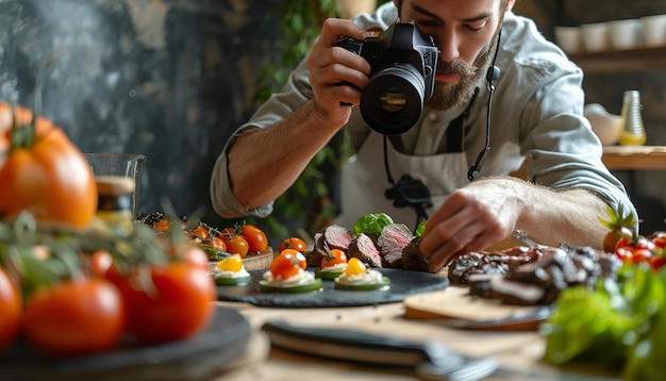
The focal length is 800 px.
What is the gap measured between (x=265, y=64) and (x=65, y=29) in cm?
108

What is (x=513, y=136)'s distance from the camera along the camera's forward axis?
2.30m

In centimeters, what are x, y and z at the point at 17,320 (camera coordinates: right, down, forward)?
(-27, 11, 69)

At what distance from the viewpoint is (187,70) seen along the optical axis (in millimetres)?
3516

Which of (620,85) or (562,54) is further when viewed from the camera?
(620,85)

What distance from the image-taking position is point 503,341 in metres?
0.89

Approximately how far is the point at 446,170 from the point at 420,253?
103 centimetres

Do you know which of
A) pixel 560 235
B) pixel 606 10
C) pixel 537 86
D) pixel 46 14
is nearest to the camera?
pixel 560 235

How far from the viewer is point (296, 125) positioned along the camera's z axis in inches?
83.9

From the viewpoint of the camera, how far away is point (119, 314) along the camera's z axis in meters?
0.69

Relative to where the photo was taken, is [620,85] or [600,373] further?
[620,85]

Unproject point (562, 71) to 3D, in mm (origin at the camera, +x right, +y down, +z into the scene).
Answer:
(651, -337, 2258)

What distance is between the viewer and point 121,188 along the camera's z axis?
890mm

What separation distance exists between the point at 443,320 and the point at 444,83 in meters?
1.20

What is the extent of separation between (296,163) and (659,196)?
2519 millimetres

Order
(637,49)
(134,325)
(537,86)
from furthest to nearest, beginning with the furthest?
(637,49) > (537,86) > (134,325)

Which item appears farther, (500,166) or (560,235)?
(500,166)

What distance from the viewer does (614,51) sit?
3.61 metres

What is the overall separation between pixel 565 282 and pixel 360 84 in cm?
88

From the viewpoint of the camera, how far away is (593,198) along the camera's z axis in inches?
71.7

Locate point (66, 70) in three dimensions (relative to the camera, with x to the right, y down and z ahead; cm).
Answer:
(-102, -46, 305)

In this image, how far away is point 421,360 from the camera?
764 mm

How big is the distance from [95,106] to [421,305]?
2439 mm
